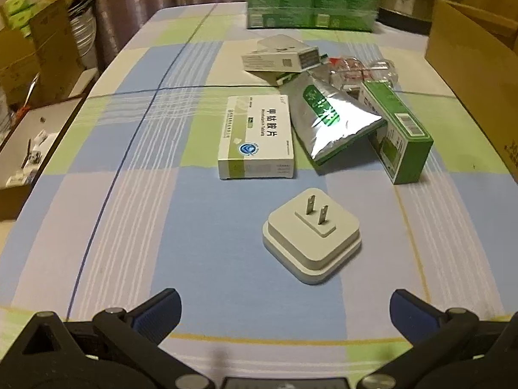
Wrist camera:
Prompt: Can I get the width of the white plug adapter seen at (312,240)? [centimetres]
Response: 6.6cm.

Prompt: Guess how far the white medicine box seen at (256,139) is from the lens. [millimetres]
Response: 306mm.

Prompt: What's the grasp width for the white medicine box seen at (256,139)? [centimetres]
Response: 7.2cm.

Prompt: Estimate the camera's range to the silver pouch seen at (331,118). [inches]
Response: 12.4in.

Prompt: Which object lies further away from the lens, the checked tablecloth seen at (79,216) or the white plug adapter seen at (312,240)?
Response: The checked tablecloth.

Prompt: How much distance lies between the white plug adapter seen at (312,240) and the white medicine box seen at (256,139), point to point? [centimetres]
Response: 12.8cm.

